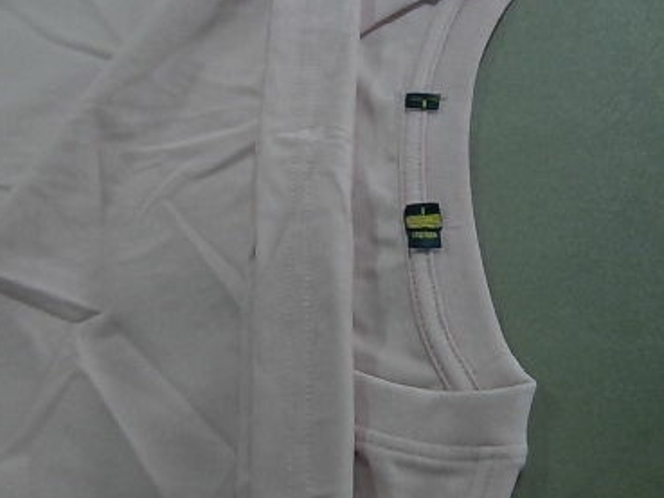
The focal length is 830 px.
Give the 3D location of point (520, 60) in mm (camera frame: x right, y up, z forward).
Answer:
(69, 69, 303)

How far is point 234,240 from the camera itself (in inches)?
11.41

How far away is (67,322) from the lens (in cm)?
28.7

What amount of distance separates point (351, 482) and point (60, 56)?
210 mm

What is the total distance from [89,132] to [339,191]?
10.3 centimetres

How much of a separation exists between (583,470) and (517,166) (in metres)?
0.10

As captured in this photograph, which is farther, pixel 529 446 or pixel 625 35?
pixel 625 35

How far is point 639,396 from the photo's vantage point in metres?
0.25

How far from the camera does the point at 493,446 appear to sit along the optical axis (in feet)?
0.80

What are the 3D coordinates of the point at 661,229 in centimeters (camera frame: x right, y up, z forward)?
(10.6, 0.6, 26.7)

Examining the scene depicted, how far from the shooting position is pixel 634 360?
0.25m

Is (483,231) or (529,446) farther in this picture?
(483,231)

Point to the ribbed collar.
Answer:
(463, 243)

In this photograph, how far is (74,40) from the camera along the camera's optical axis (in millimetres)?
342

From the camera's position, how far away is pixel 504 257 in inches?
10.70

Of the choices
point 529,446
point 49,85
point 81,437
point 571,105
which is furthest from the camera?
point 49,85

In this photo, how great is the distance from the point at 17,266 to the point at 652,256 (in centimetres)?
21.8

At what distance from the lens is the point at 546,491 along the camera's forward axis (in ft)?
0.79
